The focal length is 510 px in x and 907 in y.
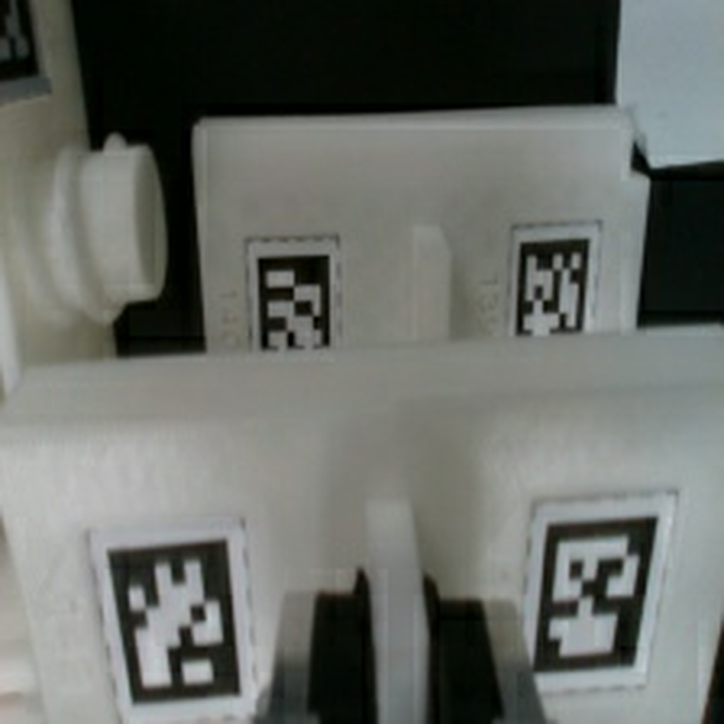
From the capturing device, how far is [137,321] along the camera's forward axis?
0.153 m

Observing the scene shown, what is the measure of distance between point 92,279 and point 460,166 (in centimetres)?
9.2

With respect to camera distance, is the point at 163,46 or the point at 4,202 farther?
the point at 163,46

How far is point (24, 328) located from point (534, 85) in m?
0.134

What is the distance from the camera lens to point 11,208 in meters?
0.108

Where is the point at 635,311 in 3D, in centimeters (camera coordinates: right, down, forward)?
(7.8, -0.7, 14.8)

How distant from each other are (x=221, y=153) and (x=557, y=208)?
9.2 centimetres

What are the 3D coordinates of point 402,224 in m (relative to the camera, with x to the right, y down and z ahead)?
(0.010, -0.020, 0.141)

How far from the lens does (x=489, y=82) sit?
0.147m

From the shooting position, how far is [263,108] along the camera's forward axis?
0.144 meters

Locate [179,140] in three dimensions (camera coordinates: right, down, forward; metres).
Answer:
(-0.053, -0.034, 0.144)

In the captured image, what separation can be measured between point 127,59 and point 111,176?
1.44 inches

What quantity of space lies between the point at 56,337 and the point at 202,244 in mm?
37

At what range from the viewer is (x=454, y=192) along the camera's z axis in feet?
0.458

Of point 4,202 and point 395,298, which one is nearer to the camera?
point 4,202

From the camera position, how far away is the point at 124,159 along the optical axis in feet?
0.374

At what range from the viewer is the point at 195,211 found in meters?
0.148

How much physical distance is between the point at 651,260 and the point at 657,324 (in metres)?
0.013

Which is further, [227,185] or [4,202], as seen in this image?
[227,185]

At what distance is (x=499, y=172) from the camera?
0.139m

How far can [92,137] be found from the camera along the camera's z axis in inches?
5.62
